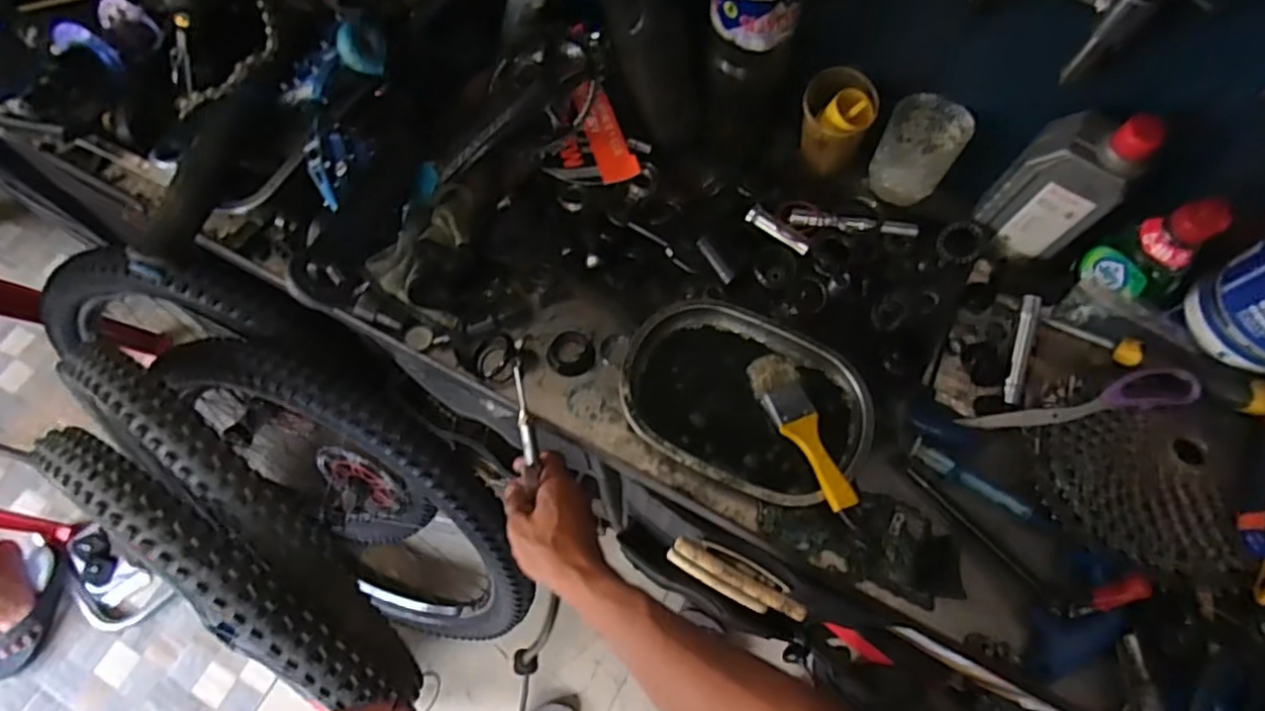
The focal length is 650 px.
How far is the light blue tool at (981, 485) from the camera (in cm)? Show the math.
Opposite edges: (913, 443), (1037, 520)
Real size across the view ≈ 12.6 cm
Apparent size = √((1037 − 913)² + (520 − 443)²) = 146 px
Distance = focal length × real size / apparent size = 650 × 12.6 / 146 = 56.1 cm
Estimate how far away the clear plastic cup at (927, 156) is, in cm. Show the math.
Opposite edges: (945, 98), (891, 204)
Real size across the view ≈ 11.6 cm
Apparent size = √((945 − 891)² + (204 − 98)²) = 119 px
Distance = focal length × real size / apparent size = 650 × 11.6 / 119 = 63.4 cm
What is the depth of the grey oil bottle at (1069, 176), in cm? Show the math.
Opposite edges: (1138, 113), (1009, 256)
Real size across the view ≈ 17.0 cm
Apparent size = √((1138 − 1009)² + (256 − 113)²) = 193 px
Distance = focal length × real size / apparent size = 650 × 17.0 / 193 = 57.3 cm
